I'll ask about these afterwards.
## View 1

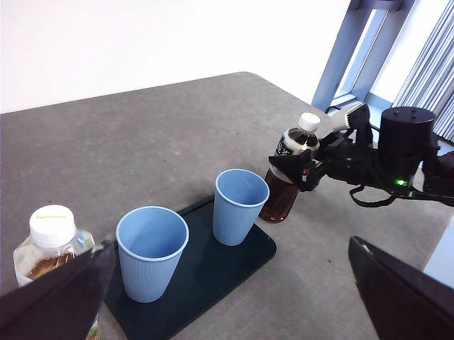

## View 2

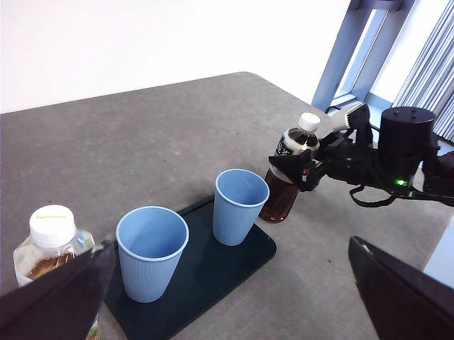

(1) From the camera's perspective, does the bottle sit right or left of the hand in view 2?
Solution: right
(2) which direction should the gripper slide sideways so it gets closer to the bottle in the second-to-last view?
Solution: right
